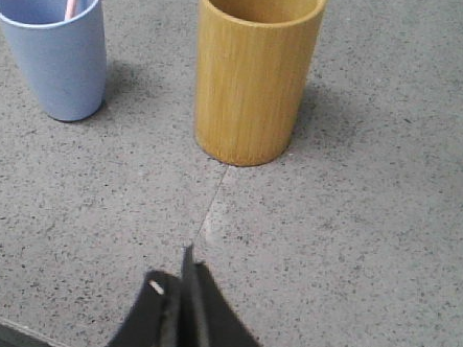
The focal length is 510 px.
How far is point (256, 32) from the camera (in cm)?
31.0
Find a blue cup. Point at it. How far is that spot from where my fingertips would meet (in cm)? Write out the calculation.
Where the fingertips would meet: pixel (182, 307), depth ≈ 11.7 cm
Blue cup: pixel (60, 53), depth ≈ 37.2 cm
Ahead = object depth − fingertip depth = 37.2 − 11.7 = 25.5 cm
Right of the fingertips ≈ -8.2 cm
Down from the fingertips ≈ -11.3 cm
Total distance = √(ahead² + right² + down²) = √(25.5² + (-8.2)² + (-11.3)²) = 29.1 cm
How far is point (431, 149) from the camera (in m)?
0.414
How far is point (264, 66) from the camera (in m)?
0.330
